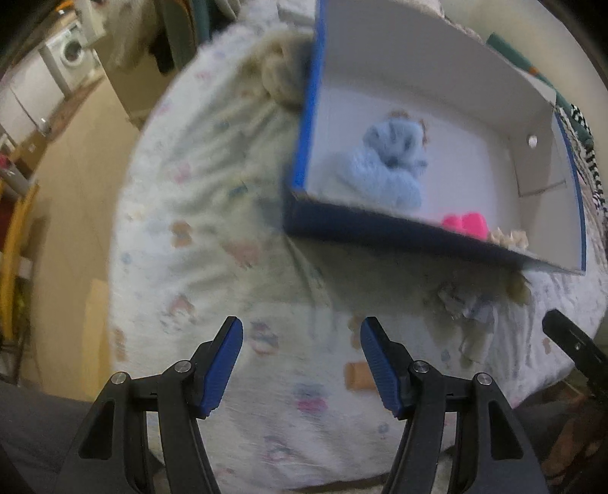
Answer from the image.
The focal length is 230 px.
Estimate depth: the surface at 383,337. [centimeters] 9.2 cm.
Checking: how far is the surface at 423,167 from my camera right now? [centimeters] 17.4 cm.
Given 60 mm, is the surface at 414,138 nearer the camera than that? No.
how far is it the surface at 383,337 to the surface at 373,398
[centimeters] 10.3 cm.
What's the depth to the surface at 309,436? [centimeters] 14.2 cm.
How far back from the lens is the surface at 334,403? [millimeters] 152 mm.
